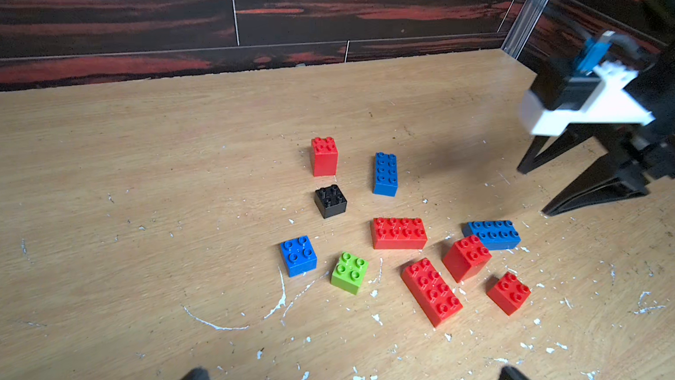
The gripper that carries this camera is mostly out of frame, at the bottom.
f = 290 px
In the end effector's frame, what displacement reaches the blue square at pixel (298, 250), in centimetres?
5.1 left, 8.9 down, 20.4 forward
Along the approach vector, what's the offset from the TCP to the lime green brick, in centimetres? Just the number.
19.2
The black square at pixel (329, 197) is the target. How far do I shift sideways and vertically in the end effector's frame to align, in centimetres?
1.9 left, 6.1 down
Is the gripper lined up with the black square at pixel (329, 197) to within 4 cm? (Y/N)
N
